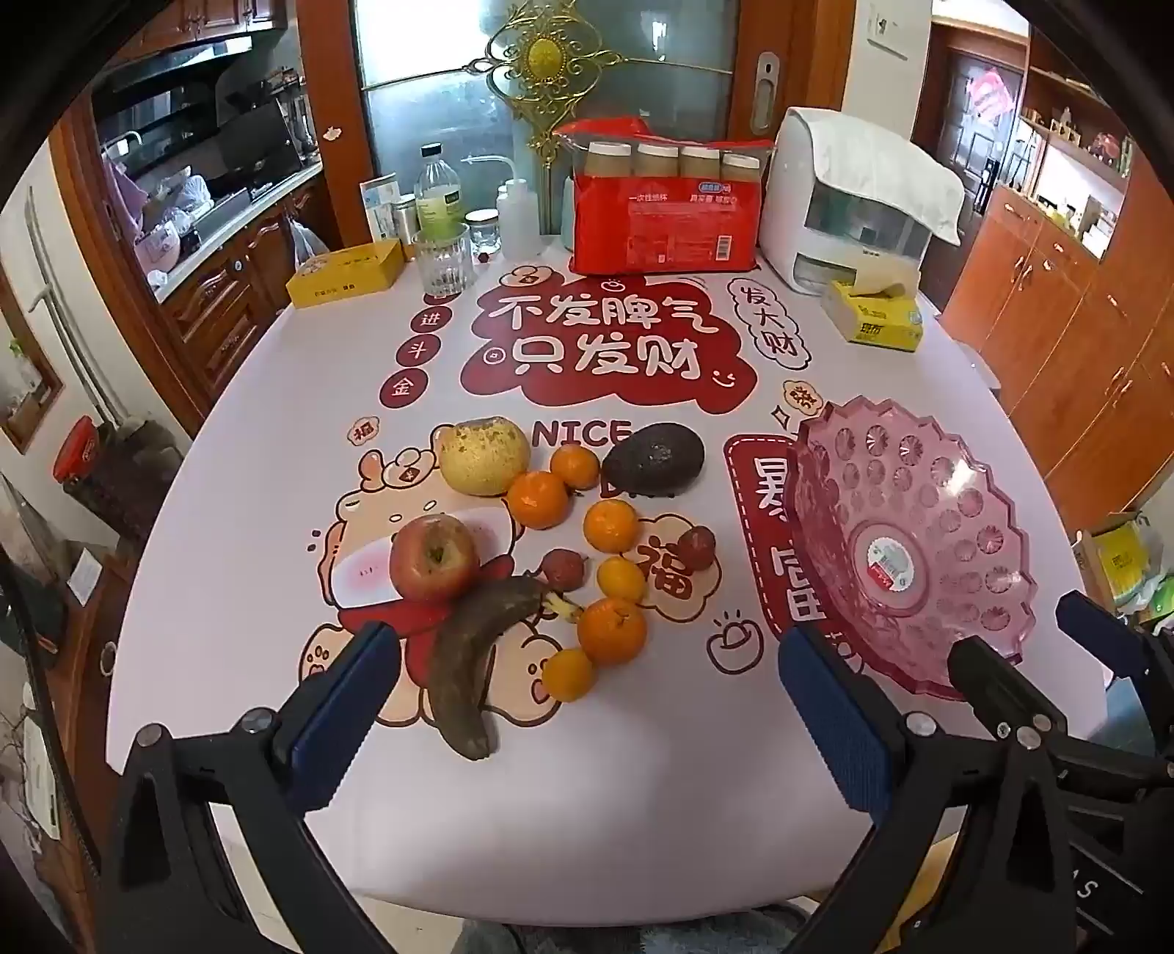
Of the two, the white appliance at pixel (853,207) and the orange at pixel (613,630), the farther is the white appliance.
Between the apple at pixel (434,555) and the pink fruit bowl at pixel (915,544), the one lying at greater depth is the pink fruit bowl.
